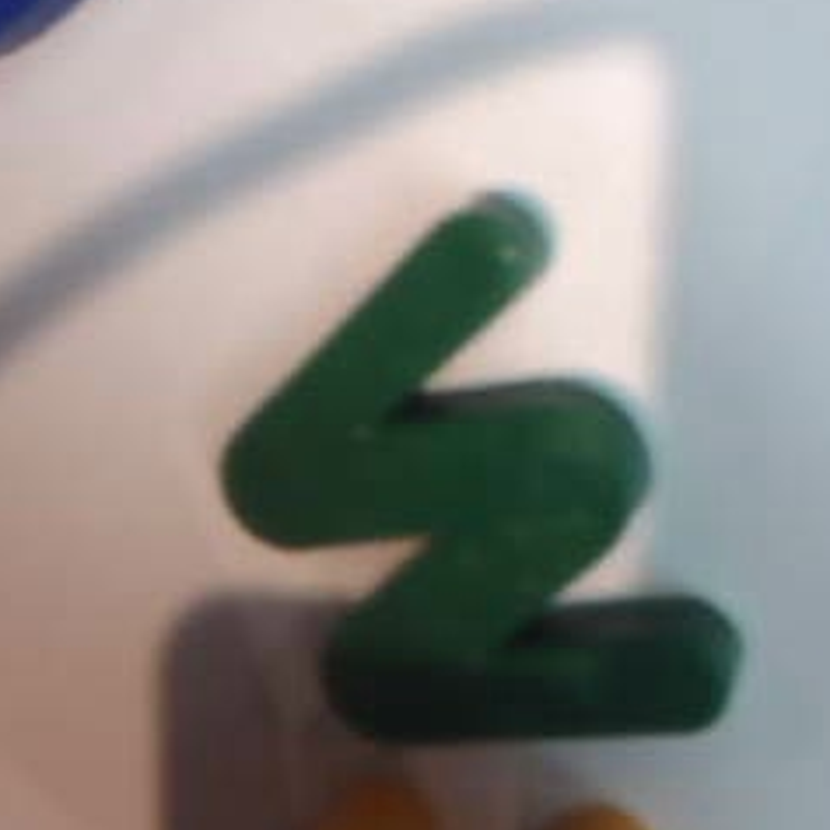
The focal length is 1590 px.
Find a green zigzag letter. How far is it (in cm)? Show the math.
Location: (516, 481)
Edges: (361, 310), (562, 734)
Apparent size = √((562 − 361)² + (734 − 310)²) = 469 px
True size ≈ 2.7 cm
Distance = focal length × true size ÷ apparent size = 1590 × 2.7 ÷ 469 = 9.2 cm
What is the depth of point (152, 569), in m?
0.101
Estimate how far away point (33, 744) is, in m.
0.106
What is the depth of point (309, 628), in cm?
10.0
